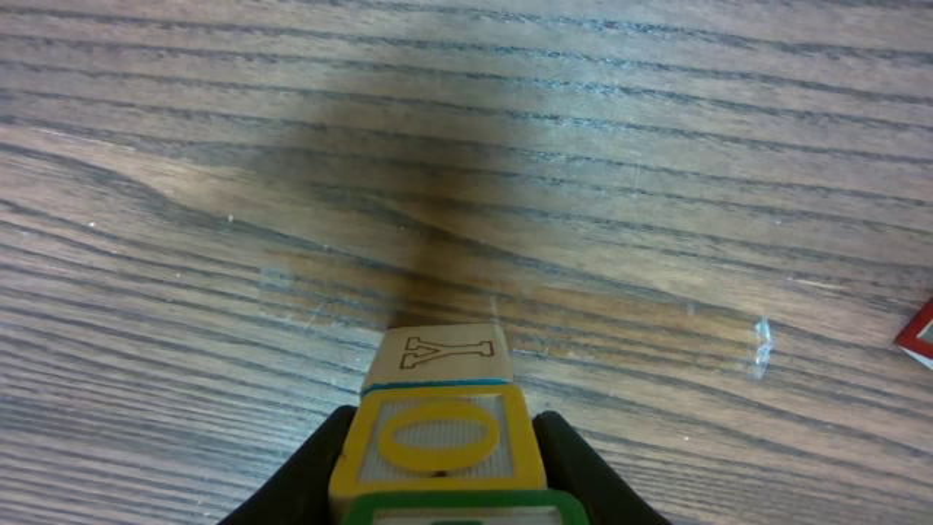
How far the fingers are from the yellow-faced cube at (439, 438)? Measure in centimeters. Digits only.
2.4
